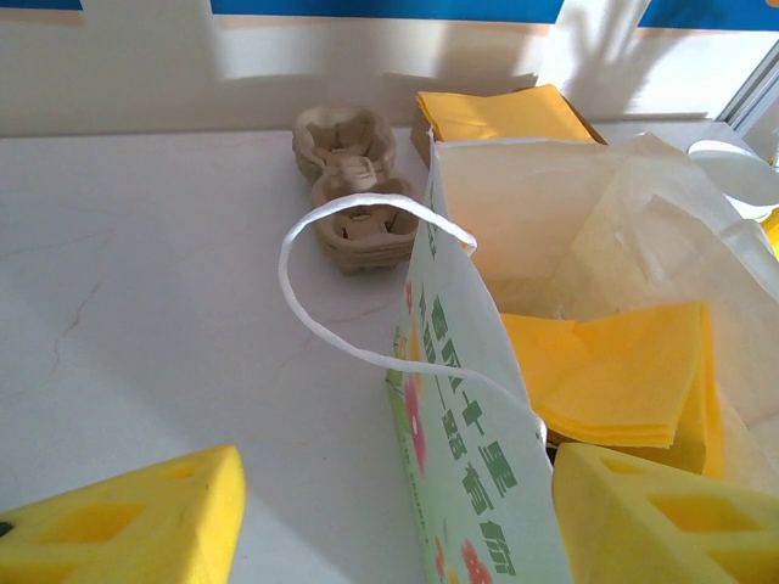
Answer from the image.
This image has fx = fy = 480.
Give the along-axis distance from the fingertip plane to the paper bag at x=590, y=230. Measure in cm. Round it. 21 cm
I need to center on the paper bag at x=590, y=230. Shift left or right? right
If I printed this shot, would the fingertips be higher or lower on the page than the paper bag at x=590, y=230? lower
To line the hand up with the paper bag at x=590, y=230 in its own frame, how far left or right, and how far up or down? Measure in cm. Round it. 12 cm to the right, 2 cm down
